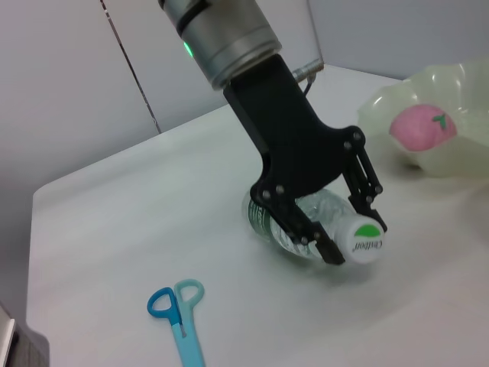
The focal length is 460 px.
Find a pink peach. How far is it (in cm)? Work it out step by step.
Location: (419, 126)
Edge pixels: (397, 140), (446, 114)
Span in pixels = sqrt((446 - 397)^2 + (140 - 114)^2) = 55 px
Actual span: about 5.6 cm
Distance = focal length * actual span / span in pixels = 460 * 5.6 / 55 = 46.8 cm
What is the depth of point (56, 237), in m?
0.635
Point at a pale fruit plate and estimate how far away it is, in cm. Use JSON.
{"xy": [458, 80], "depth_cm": 56.8}
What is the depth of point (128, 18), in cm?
82.2
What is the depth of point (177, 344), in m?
0.387
